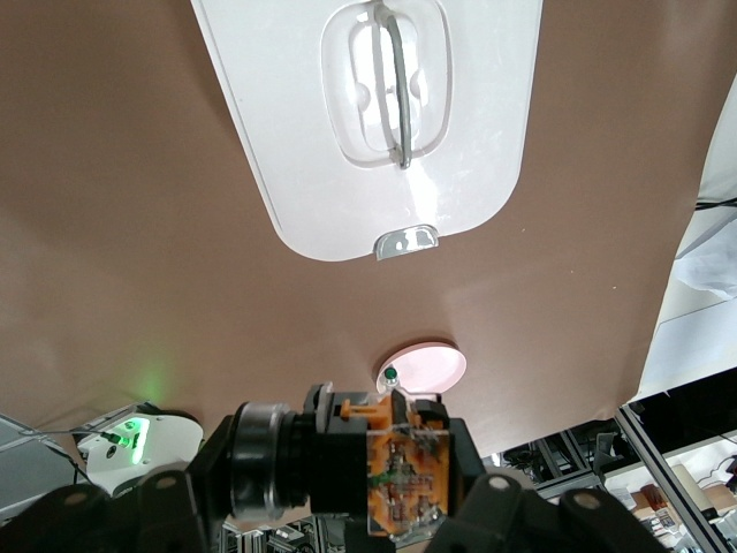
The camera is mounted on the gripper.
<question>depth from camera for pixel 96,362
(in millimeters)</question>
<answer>Estimated at 679 millimeters.</answer>
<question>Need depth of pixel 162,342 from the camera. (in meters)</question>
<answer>Its depth is about 0.680 meters.</answer>
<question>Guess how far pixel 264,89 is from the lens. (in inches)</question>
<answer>Close to 12.3 inches.</answer>
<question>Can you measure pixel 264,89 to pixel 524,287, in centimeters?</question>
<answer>They're about 59.3 centimeters apart.</answer>
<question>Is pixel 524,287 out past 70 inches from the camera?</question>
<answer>Nope</answer>
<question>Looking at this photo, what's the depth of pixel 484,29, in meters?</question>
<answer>Pixel 484,29 sits about 0.318 meters away.</answer>
